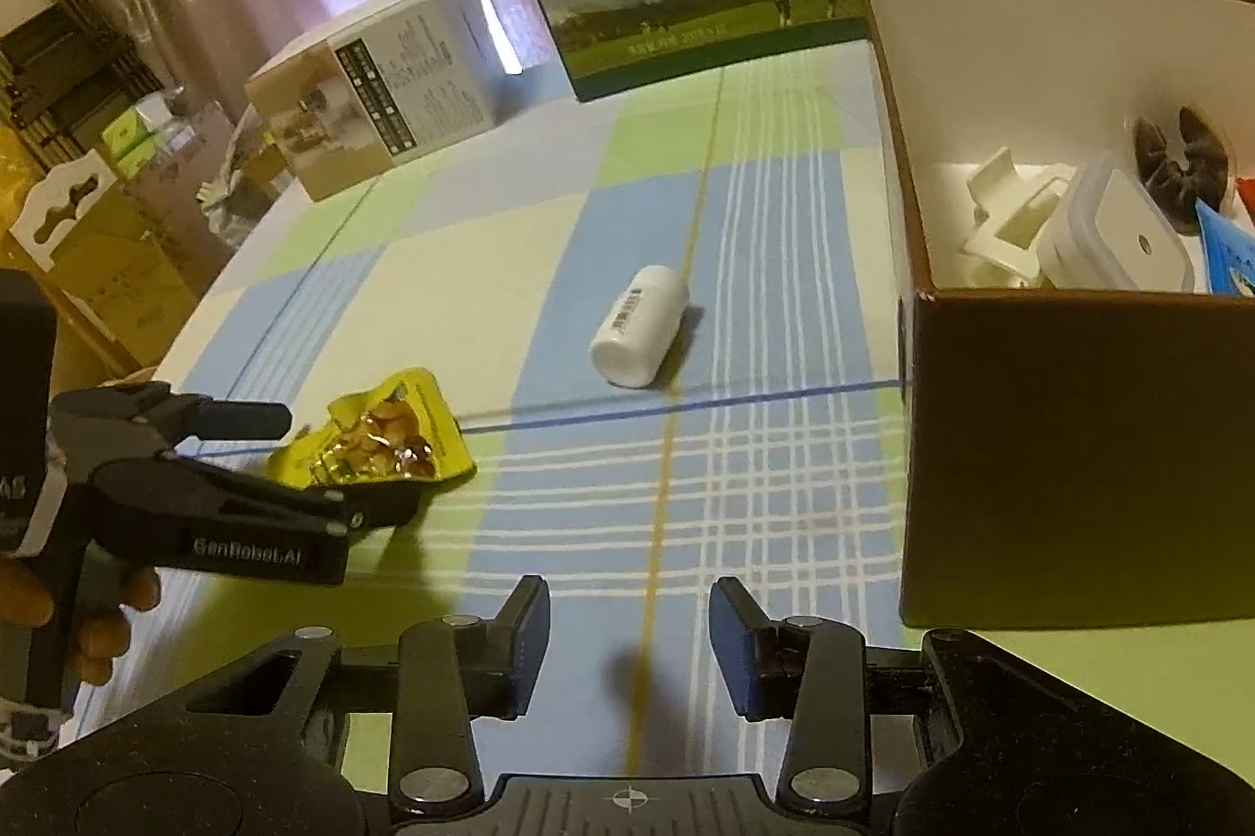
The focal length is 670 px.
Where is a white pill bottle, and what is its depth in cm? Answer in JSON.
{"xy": [640, 325], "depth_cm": 25.0}
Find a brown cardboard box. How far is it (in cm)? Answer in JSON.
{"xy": [1122, 459], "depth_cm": 9.7}
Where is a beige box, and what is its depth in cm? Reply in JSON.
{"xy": [373, 85], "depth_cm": 44.9}
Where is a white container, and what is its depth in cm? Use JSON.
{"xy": [1113, 236], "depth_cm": 17.2}
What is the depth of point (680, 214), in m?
0.334
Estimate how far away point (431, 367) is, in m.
0.316
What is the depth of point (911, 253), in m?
0.094
